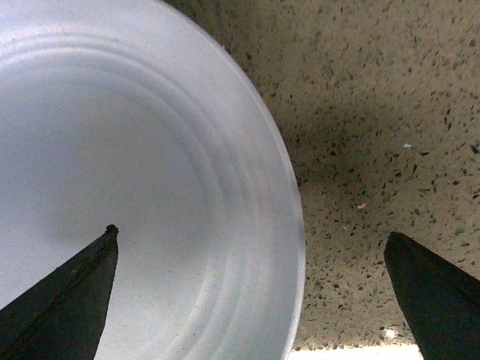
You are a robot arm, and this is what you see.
Prompt: does the tool need to go right to center on the light blue plate at pixel (85, 134)
(Y/N)
Response: N

Prompt: How far do you have to raise or lower the gripper, in its own frame, to point straight at the light blue plate at pixel (85, 134)?
Response: up 1.1 centimeters

Prompt: What's the depth to the light blue plate at pixel (85, 134)?
Response: approximately 14.6 centimeters

